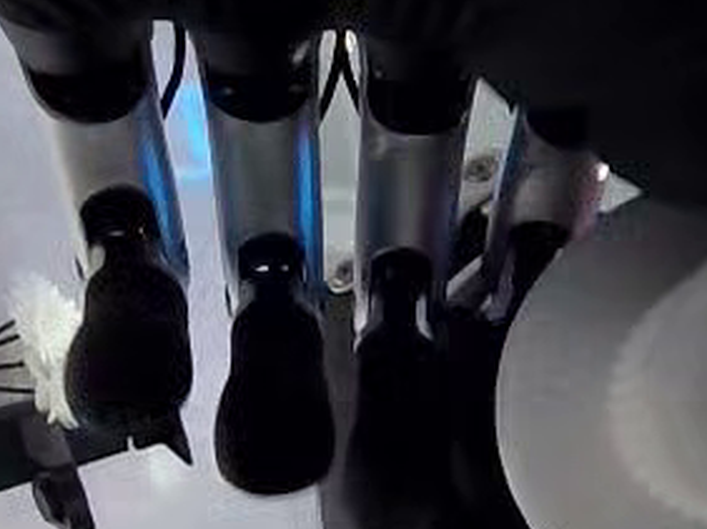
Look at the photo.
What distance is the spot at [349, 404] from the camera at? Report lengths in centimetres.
The camera is 12.7 centimetres from the spot at [349, 404].
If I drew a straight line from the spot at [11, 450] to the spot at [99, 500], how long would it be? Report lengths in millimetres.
Best guess: 138 millimetres.
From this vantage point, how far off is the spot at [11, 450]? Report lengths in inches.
Around 15.1 inches.
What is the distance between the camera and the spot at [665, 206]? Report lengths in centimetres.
I'd estimate 7.1 centimetres.
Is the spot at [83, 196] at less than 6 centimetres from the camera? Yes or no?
No
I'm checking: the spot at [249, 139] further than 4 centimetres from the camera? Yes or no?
Yes
